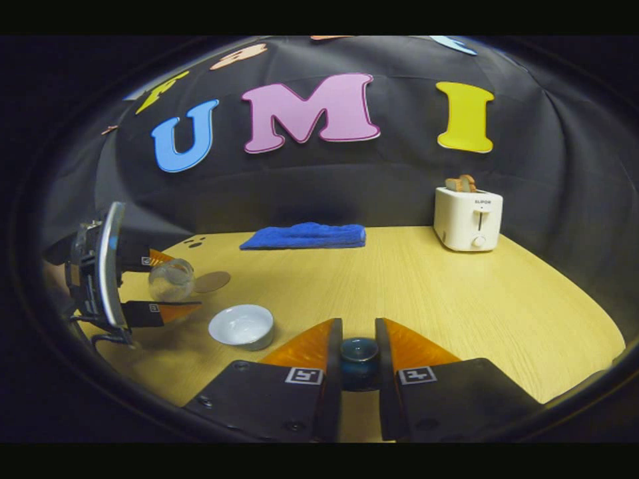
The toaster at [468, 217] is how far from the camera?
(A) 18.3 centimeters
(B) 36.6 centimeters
B
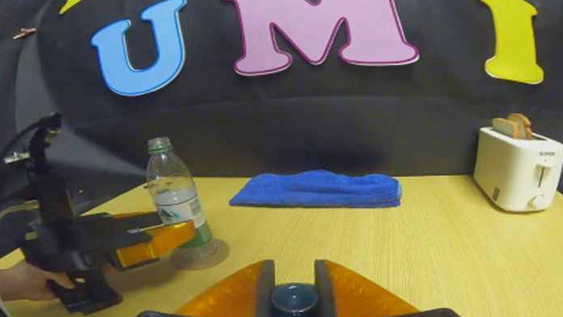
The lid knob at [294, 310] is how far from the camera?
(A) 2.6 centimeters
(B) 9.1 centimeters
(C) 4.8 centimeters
B
